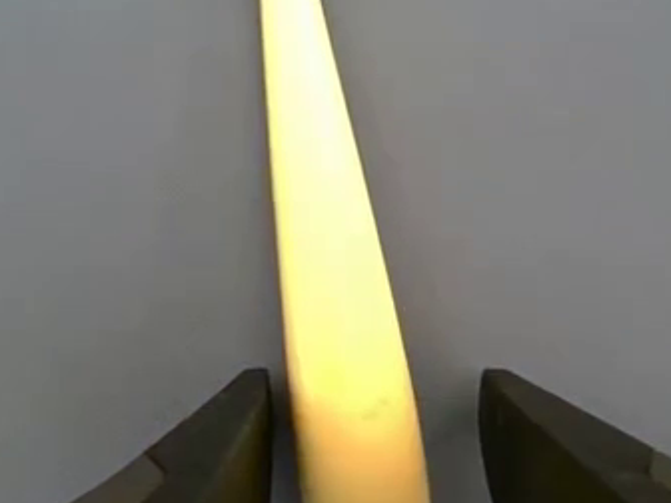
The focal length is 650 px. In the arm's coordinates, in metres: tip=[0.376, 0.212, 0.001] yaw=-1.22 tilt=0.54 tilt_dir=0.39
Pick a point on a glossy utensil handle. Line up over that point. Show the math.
Glossy utensil handle: pixel (364, 482)
Going straight down, the gripper lands at: (375, 414)
Offset right in the image ~ -0.002 m
Offset up in the image ~ -0.010 m
Image right, in the arm's axes = (cos(yaw), sin(yaw)) = (cos(-1.22), sin(-1.22)) = (0.344, -0.939)
Image up, in the arm's axes = (-sin(yaw), cos(yaw)) = (0.939, 0.344)
Move = offset right * image right + offset up * image up = -0.002 * (0.344, -0.939) + (-0.010) * (0.939, 0.344) = (-0.010, -0.002) m
Target = tip + move = (0.376, 0.212) + (-0.010, -0.002) = (0.366, 0.210) m
Distance to move = sqrt((-0.010)**2 + (-0.002)**2) = 0.010 m
Lined up already (within 0.02 m)? 0.010 < 0.02, so yes
